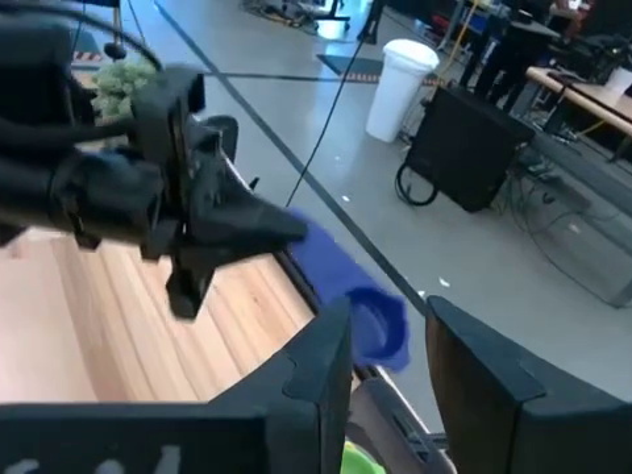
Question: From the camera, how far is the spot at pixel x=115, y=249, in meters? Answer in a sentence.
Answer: The spot at pixel x=115, y=249 lies at roughly 0.60 m from the camera.

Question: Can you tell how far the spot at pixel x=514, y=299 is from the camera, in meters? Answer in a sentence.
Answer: The spot at pixel x=514, y=299 appears at a camera distance of 2.11 m.

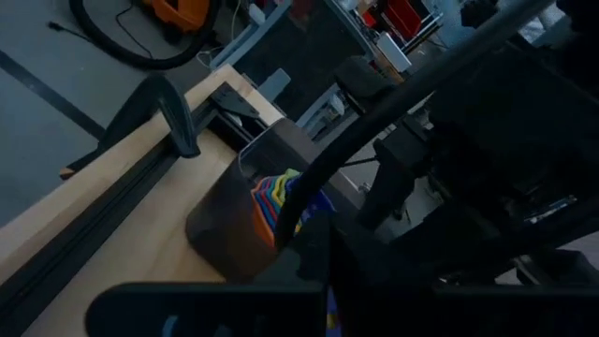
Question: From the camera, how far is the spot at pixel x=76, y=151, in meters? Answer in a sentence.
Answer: The spot at pixel x=76, y=151 lies at roughly 0.99 m from the camera.

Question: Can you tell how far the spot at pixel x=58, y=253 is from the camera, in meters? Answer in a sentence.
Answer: The spot at pixel x=58, y=253 appears at a camera distance of 0.14 m.

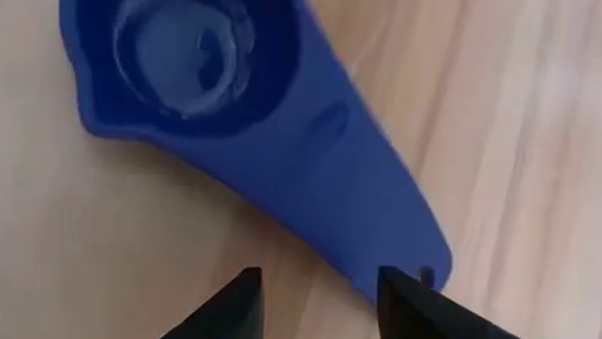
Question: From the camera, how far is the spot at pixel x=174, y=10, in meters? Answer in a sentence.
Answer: The spot at pixel x=174, y=10 lies at roughly 0.11 m from the camera.

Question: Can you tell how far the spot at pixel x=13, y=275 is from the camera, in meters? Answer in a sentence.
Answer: The spot at pixel x=13, y=275 appears at a camera distance of 0.10 m.

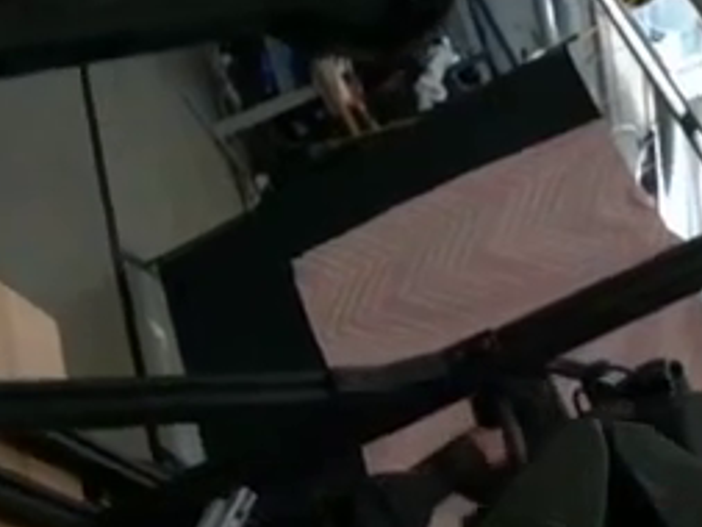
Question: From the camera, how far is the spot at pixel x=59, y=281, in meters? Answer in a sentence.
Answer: The spot at pixel x=59, y=281 lies at roughly 2.76 m from the camera.

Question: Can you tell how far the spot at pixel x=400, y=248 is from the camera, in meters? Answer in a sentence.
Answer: The spot at pixel x=400, y=248 appears at a camera distance of 3.07 m.

